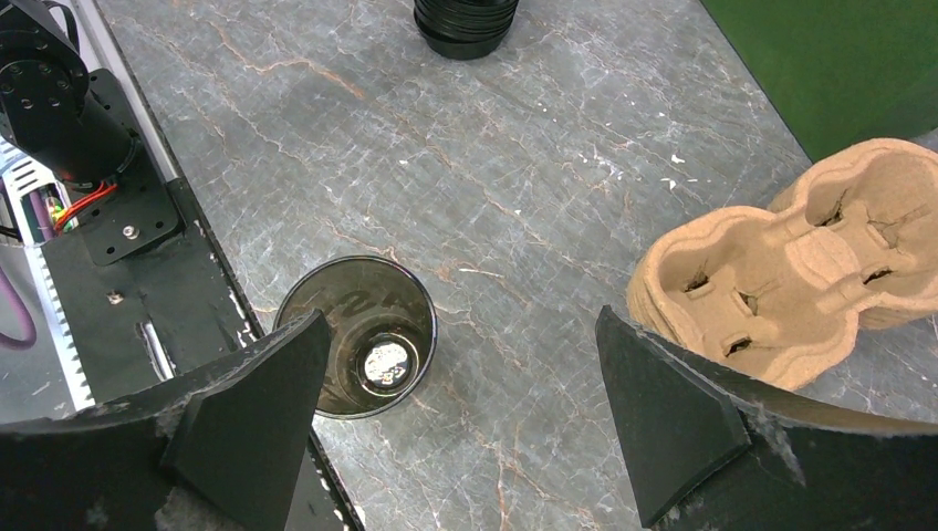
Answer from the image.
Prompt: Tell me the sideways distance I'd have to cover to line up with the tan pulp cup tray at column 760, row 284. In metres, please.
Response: 0.186m to the right.

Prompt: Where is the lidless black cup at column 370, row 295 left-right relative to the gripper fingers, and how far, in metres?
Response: 0.060m to the left.

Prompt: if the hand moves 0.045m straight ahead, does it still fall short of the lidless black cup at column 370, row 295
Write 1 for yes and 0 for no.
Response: 1

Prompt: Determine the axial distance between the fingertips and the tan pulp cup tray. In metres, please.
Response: 0.099m.

